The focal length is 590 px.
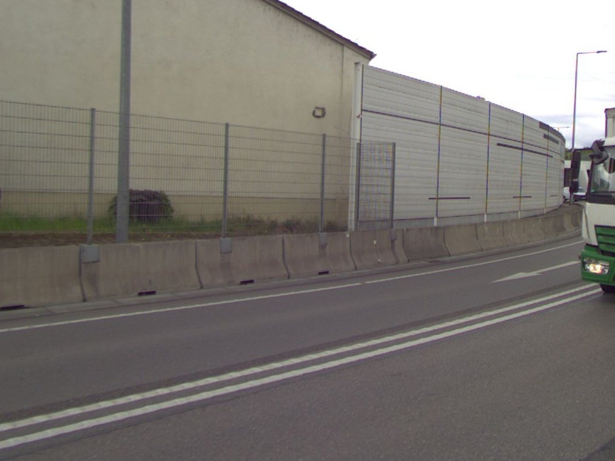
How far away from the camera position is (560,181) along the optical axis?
1261 inches

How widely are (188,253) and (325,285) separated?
250 cm

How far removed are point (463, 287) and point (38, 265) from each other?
6833mm

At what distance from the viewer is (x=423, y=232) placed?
1538cm

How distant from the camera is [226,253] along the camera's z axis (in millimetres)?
11018

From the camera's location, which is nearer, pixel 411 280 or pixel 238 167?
pixel 411 280

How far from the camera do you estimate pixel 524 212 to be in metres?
25.0

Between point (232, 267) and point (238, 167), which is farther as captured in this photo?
point (238, 167)

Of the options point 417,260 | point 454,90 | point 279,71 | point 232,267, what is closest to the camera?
point 232,267

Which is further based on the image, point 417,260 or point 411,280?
point 417,260

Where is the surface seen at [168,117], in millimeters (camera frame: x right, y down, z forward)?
(-3953, -3111, 16860)

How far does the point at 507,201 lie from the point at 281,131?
34.4 ft

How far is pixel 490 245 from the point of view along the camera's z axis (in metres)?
17.9

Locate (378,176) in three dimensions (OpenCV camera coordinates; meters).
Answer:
(1.93, -1.42, 15.75)

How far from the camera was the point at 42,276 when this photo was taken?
29.4 ft

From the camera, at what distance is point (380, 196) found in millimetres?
15974

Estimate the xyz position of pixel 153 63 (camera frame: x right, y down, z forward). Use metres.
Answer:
(-4.35, -4.58, 16.67)

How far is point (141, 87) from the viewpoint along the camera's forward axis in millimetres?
16698

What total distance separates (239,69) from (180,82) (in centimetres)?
172

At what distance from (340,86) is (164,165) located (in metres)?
5.62

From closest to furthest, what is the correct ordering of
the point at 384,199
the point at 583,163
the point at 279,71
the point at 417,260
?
the point at 583,163
the point at 417,260
the point at 384,199
the point at 279,71

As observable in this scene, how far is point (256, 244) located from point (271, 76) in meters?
7.29

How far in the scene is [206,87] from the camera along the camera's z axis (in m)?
16.9
